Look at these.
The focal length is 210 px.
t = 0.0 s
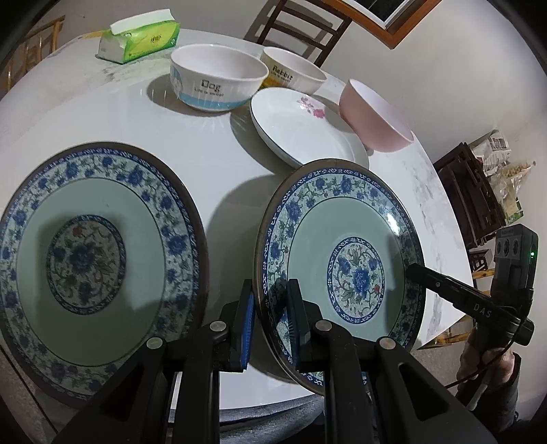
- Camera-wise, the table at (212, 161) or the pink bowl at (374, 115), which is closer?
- the table
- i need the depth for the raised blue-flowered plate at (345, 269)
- ~16.1 centimetres
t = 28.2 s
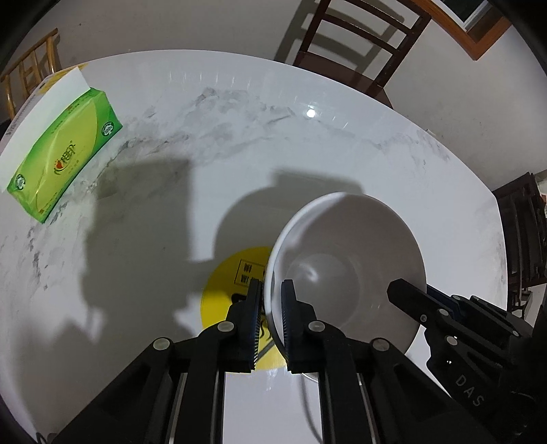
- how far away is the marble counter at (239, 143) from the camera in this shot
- ~18.3 centimetres
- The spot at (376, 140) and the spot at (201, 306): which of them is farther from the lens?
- the spot at (376, 140)
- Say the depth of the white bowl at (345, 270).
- ~15.8 centimetres
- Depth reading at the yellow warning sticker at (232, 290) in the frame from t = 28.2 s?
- ~14.9 centimetres
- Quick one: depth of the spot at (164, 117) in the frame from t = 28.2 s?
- ~17.4 centimetres
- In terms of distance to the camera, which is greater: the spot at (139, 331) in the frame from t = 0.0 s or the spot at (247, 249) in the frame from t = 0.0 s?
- the spot at (247, 249) in the frame from t = 0.0 s
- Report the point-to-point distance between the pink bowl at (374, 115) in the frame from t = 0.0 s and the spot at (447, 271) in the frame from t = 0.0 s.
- ~34.2 centimetres
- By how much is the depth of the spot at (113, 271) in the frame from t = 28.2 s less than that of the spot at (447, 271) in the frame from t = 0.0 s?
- 19.3 centimetres
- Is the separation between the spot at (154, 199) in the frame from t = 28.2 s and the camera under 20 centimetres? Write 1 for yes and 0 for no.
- 1
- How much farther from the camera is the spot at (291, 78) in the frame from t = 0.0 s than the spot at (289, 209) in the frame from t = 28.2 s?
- 5.9 centimetres
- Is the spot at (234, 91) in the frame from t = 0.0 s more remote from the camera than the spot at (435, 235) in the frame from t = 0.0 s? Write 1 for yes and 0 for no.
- 0
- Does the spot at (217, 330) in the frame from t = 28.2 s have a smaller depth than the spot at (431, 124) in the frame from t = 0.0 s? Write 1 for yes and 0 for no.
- 1
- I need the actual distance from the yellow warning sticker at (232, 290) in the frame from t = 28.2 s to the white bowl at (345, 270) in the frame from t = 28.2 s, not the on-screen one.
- ~8.9 centimetres
